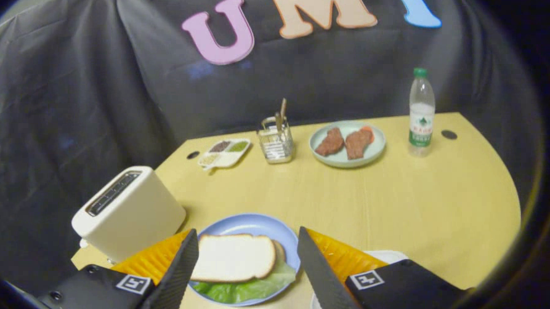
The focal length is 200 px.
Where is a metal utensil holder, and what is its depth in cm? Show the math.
Position in the image: (276, 142)
Opposite edges: (260, 144), (291, 136)
Size in pixels = √((291 - 260)² + (144 - 136)²) = 32 px
Real size ≈ 8.3 cm
Depth = focal length × real size / size in pixels = 200 × 8.3 / 32 = 51.9 cm
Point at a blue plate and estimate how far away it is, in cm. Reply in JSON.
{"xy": [252, 223], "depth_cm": 35.9}
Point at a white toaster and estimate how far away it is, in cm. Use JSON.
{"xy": [131, 216], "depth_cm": 31.4}
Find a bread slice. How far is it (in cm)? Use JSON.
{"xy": [238, 256], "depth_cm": 28.4}
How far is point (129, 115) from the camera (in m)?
0.840
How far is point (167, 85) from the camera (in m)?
0.857
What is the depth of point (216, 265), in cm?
27.7
